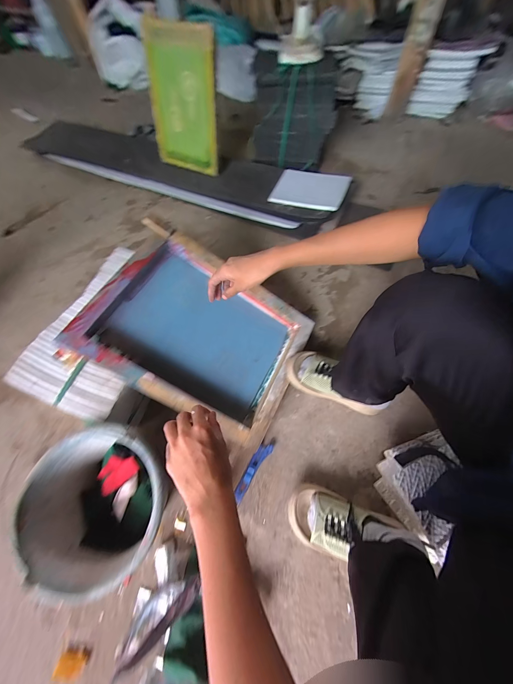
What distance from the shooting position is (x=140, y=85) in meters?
1.50

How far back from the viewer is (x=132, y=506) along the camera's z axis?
0.50 m

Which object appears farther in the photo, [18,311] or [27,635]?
[18,311]

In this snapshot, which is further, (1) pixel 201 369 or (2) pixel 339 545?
(1) pixel 201 369

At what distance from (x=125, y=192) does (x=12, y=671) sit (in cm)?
137.0

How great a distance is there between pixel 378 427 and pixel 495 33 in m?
2.03

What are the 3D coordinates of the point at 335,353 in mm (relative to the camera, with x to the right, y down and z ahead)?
(218, 32, 697)

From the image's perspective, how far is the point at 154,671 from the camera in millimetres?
422

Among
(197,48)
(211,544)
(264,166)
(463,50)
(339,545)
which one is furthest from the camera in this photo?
(463,50)

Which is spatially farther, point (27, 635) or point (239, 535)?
point (27, 635)

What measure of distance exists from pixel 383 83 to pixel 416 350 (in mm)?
1764

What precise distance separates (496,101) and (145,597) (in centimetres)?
229.2

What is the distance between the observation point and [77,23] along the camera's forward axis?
5.383 ft

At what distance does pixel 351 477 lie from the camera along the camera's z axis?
542 mm

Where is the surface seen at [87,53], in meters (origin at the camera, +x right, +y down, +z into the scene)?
(-1.195, -2.040, 1.779)

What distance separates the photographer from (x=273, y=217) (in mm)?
887

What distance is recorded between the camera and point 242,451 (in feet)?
1.87

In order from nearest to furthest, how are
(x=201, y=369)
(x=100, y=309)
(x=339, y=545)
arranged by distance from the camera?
(x=339, y=545) < (x=100, y=309) < (x=201, y=369)

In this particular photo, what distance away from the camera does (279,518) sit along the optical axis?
1.703 ft

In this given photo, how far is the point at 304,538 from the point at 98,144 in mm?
1807

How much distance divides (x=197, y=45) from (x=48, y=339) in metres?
0.97

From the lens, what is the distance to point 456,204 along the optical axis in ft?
0.85

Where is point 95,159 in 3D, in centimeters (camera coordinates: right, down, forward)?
(-76.2, -86.8, 119.3)
